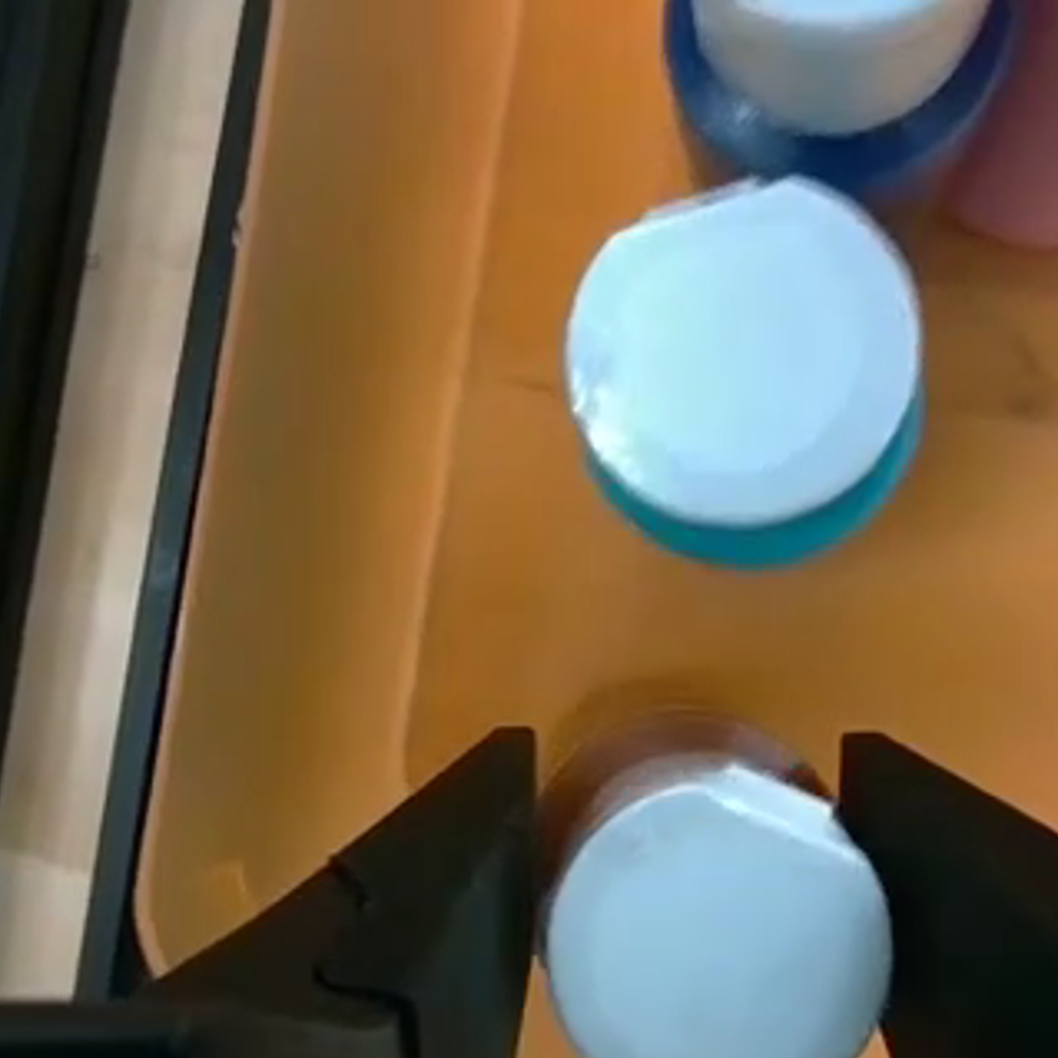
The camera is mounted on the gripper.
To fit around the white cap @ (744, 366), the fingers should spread 2.6 cm.
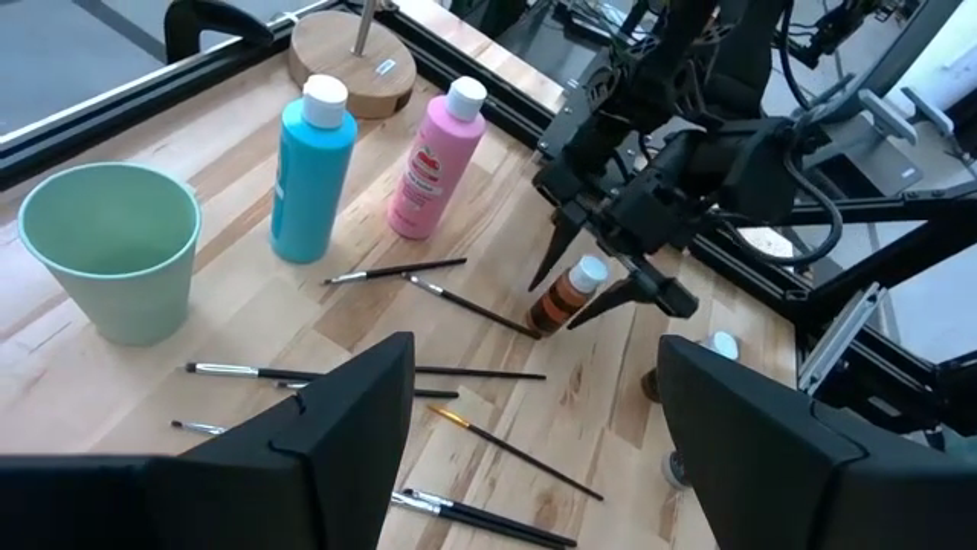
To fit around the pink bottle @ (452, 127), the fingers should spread 4.7 cm.
